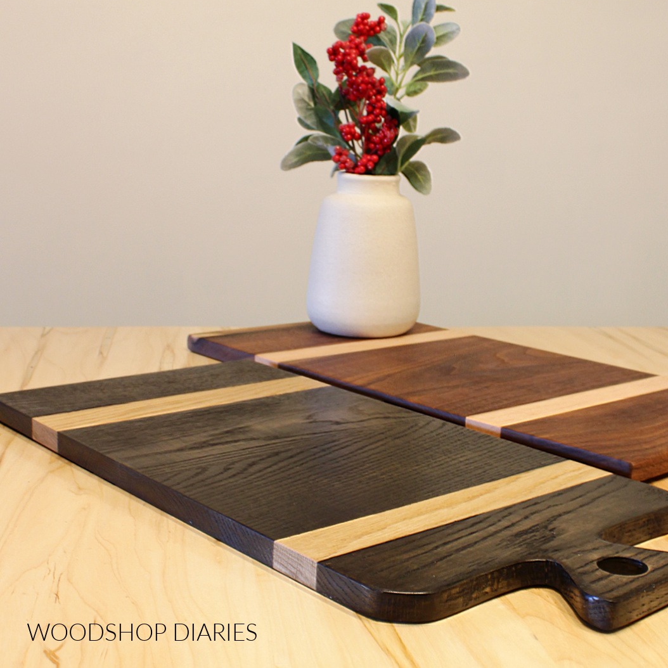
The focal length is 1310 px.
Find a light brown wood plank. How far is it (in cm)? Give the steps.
Location: (356, 346)
Endpoints: (257, 360), (465, 334)
Size in pixels = √((465 - 257)² + (360 - 334)²) = 210 px
True size ≈ 20.7 cm
Depth = focal length × true size / size in pixels = 1310 × 20.7 / 210 = 129.1 cm
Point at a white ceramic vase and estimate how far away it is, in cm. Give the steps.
Location: (364, 260)
Endpoints: (361, 336), (369, 175)
Size in pixels = √((369 - 361)² + (336 - 175)²) = 161 px
True size ≈ 16.7 cm
Depth = focal length × true size / size in pixels = 1310 × 16.7 / 161 = 135.9 cm
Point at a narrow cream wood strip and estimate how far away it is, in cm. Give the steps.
Location: (421, 518)
Endpoints: (274, 561), (608, 473)
Size in pixels = √((608 - 274)² + (561 - 473)²) = 345 px
True size ≈ 21.1 cm
Depth = focal length × true size / size in pixels = 1310 × 21.1 / 345 = 80.1 cm
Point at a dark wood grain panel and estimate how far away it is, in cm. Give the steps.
Location: (305, 456)
Endpoints: (58, 448), (560, 459)
Size in pixels = √((560 - 58)² + (459 - 448)²) = 502 px
True size ≈ 34.4 cm
Depth = focal length × true size / size in pixels = 1310 × 34.4 / 502 = 89.8 cm
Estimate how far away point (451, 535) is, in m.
0.781
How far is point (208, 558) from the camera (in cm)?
78.4
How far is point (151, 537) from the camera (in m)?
0.804
